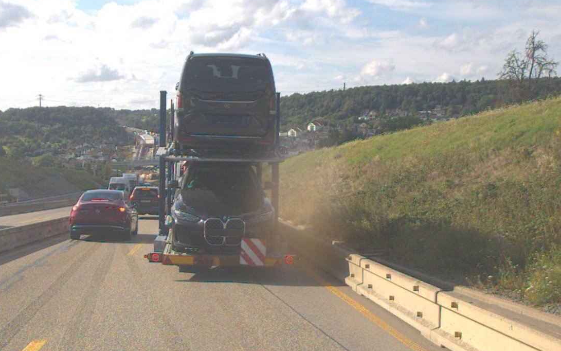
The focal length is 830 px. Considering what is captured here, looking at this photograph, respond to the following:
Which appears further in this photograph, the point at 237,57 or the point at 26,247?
the point at 26,247

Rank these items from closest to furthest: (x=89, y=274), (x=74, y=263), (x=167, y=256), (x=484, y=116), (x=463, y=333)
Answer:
(x=463, y=333) < (x=167, y=256) < (x=89, y=274) < (x=74, y=263) < (x=484, y=116)

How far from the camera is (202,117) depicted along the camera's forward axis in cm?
1442

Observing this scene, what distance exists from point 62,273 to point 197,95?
392 centimetres

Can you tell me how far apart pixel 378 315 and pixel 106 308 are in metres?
3.48

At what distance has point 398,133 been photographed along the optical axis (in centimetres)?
7077

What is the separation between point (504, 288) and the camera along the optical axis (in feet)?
40.6

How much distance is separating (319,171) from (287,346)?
69339 mm

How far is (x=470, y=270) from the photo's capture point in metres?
14.5

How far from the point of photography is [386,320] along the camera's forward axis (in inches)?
396

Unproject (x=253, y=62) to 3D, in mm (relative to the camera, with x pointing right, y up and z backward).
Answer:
(-471, 1872, -14500)

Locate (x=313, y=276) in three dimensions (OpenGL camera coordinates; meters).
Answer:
(0.59, -1.72, -14.89)

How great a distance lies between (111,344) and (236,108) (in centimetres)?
705

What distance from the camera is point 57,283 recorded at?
43.2 feet

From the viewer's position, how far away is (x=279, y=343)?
8377 mm

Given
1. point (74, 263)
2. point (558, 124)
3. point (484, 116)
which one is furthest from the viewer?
point (484, 116)

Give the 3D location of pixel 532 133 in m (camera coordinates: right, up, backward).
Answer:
(11.39, 1.80, -38.83)

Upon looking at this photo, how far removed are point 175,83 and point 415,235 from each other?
23.3 ft

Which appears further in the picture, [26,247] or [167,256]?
[26,247]

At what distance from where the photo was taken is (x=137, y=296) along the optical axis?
468 inches

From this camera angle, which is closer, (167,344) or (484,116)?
(167,344)

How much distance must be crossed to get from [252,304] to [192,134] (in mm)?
4133

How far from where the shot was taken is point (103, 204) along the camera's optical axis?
23.6 metres
